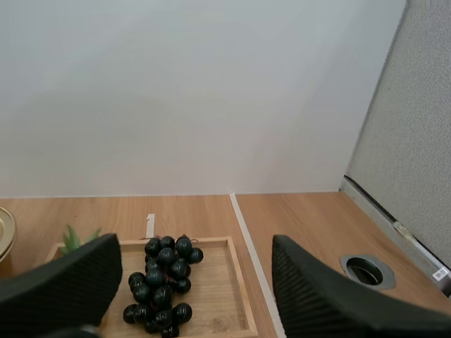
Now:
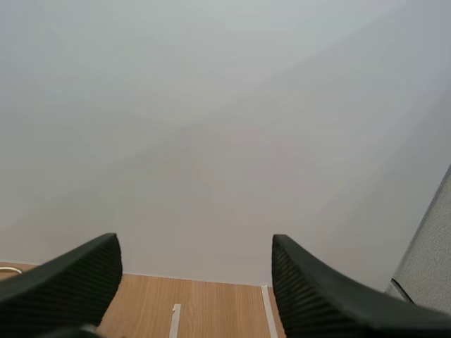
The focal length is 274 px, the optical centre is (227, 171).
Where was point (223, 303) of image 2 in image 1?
[194, 209]
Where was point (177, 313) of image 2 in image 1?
[151, 220]
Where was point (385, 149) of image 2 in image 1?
[328, 41]
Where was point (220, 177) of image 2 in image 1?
[176, 82]
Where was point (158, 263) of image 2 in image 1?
[127, 181]
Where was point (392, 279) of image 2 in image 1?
[345, 175]
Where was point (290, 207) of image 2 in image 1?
[247, 109]
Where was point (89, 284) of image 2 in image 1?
on the gripper
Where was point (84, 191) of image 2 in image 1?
[36, 110]
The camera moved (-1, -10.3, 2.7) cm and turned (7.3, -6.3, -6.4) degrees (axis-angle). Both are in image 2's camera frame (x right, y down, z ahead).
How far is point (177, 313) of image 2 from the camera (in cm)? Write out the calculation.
In image 1: (151, 220)
Lens distortion: small
Corrected for the turn = (151, 220) rotated by (-7.3, 6.3, 6.4) degrees = (174, 248)
Parallax in y = 248 − 313 = -65 px
Pixels from centre = 248 − 171 = 77 px
Depth = (focal length × move down − pixels from centre × move ahead) / parallax = (274 × (-10.3) − 77 × 2.7) / (-65) = (-2822.2 − 207.9) / (-65) = -3030.1 / (-65) = 46.6 cm
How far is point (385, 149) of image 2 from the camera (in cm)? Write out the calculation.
In image 1: (328, 41)
Lens distortion: small
Corrected for the turn = (328, 41) rotated by (-7.3, 6.3, 6.4) degrees = (370, 90)
Parallax in y = 90 − 149 = -59 px
Pixels from centre = 90 − 171 = -81 px
Depth = (focal length × move down − pixels from centre × move ahead) / parallax = (274 × (-10.3) − (-81) × 2.7) / (-59) = (-2822.2 − (-218.7)) / (-59) = -2603.5 / (-59) = 44.1 cm
